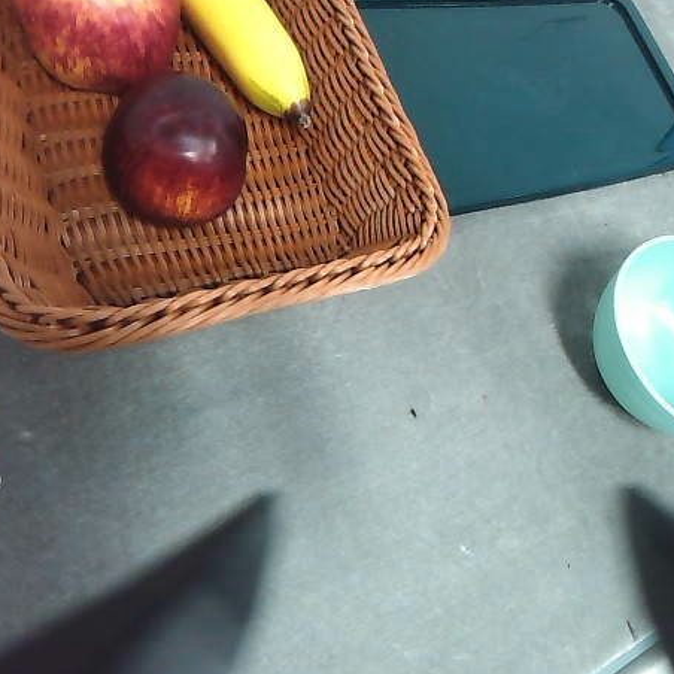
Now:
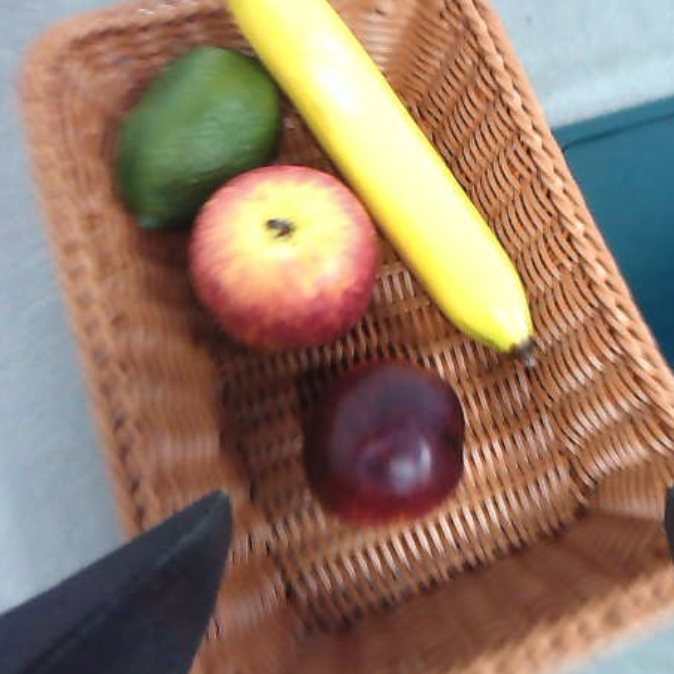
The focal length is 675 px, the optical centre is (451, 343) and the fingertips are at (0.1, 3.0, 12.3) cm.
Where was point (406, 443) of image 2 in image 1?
[195, 122]
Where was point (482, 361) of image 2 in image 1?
[268, 137]
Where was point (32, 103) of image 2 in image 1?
out of view
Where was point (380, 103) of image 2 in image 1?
out of view
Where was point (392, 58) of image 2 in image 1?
out of view
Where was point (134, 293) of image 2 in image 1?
out of view
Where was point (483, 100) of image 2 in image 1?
out of view
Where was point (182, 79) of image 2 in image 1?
out of view
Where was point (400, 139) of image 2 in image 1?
out of view
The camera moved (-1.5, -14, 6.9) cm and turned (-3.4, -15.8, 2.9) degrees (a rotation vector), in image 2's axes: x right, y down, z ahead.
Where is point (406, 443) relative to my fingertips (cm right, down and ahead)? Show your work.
In image 1: (195, 122)
Lens distortion: small
Without the rotation = (195, 122) rotated by (3.4, 15.8, -2.9) degrees = (378, 101)
Parallax in y = 101 - 443 = -342 px
Pixels from centre = 101 - 343 = -242 px
Depth = (focal length * move down - pixels from centre * move ahead) / parallax = (675 * (-14) - (-242) * 6.9) / (-342) = (-9450 - (-1669.8)) / (-342) = -7780.2 / (-342) = 22.7 cm
Right of the camera = (x - centre x) * depth / focal length = (406 - 451) * 22.7 / 675 = -1.5 cm
Down from the camera = (y - centre y) * depth / focal length = (443 - 343) * 22.7 / 675 = 3.4 cm
Offset = (right, down, depth) - fingertips = (-1.5, 3.4, 22.7) - (0.1, 3.0, 12.3) = (-1.6, 0.4, 10.4) cm
Would the fingertips close on that exact spot? no
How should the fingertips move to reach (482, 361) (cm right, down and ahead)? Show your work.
In image 1: (268, 137)
Lens distortion: small
Without the rotation = (268, 137) rotated by (3.4, 15.8, -2.9) degrees = (446, 106)
Parallax in y = 106 - 361 = -255 px
Pixels from centre = 106 - 343 = -237 px
Depth = (focal length * move down - pixels from centre * move ahead) / parallax = (675 * (-14) - (-237) * 6.9) / (-255) = (-9450 - (-1635.3)) / (-255) = -7814.7 / (-255) = 30.6 cm
Right of the camera = (x - centre x) * depth / focal length = (482 - 451) * 30.6 / 675 = 1.4 cm
Down from the camera = (y - centre y) * depth / focal length = (361 - 343) * 30.6 / 675 = 0.8 cm
Offset = (right, down, depth) - fingertips = (1.4, 0.8, 30.6) - (0.1, 3.0, 12.3) = (1.3, -2.2, 18.3) cm
Would the fingertips close on that exact spot? no
